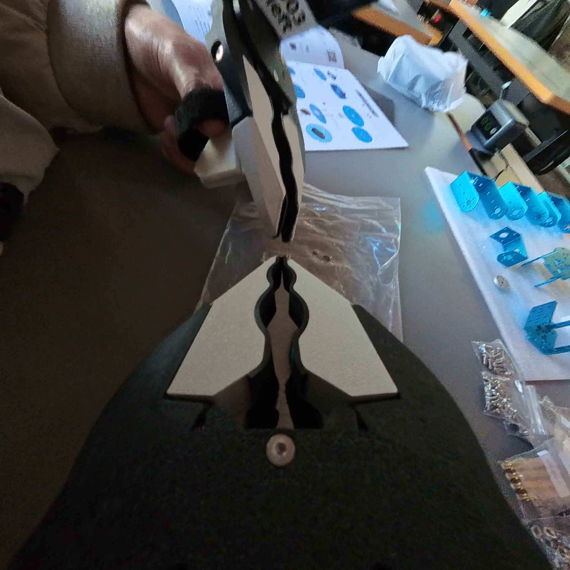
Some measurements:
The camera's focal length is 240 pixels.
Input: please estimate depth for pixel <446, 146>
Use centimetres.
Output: ~44.1 cm
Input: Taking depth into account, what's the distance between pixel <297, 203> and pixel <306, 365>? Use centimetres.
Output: ~11.9 cm
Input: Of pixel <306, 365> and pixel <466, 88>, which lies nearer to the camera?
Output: pixel <306, 365>
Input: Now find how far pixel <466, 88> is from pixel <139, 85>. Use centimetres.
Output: ~283.1 cm
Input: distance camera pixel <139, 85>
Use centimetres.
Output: ~18.8 cm
